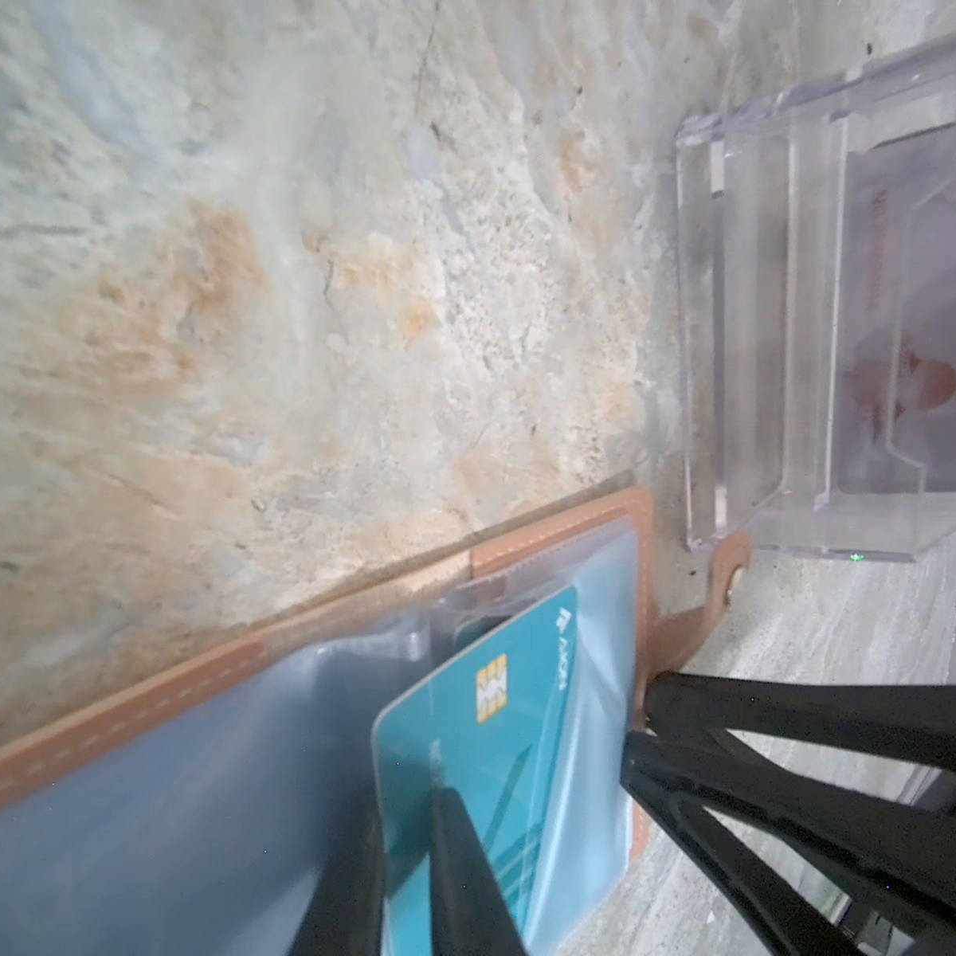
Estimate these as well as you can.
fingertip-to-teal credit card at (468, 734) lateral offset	0.5 inches right.
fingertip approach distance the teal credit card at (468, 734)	0.5 inches.
